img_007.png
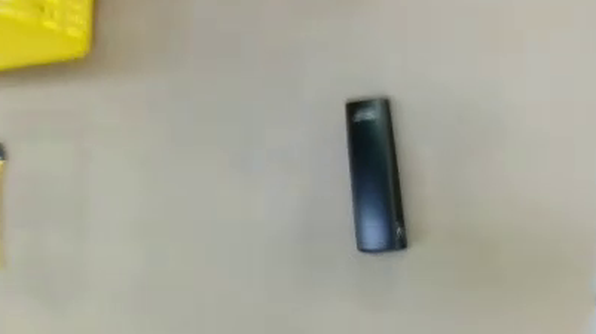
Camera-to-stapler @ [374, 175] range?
Approximately 36.7cm.
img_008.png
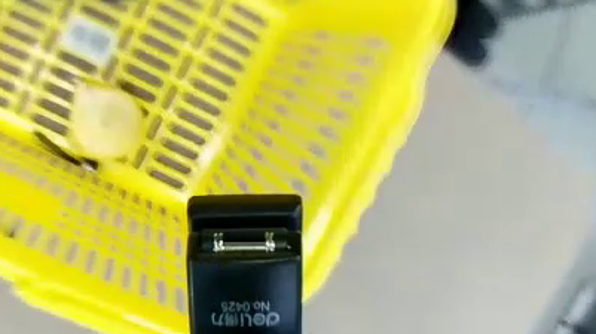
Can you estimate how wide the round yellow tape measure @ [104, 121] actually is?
Approximately 5.8cm.
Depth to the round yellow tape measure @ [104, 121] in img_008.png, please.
Approximately 40.2cm.
